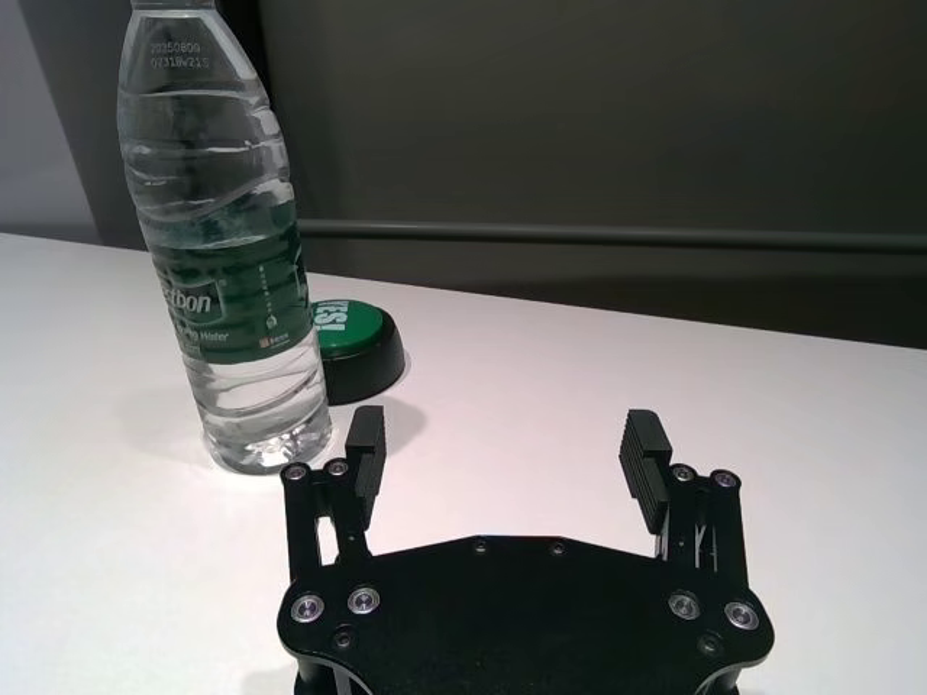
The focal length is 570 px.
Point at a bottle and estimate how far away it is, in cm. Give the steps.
Position in the image: (204, 152)
Edge pixels: (146, 245), (295, 219)
Apparent size = √((295 - 146)² + (245 - 219)²) = 151 px
Real size ≈ 5.9 cm
Depth = focal length · real size / apparent size = 570 · 5.9 / 151 = 22.3 cm
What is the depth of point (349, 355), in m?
0.34
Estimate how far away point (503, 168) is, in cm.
87.7
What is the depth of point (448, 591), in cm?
10.3
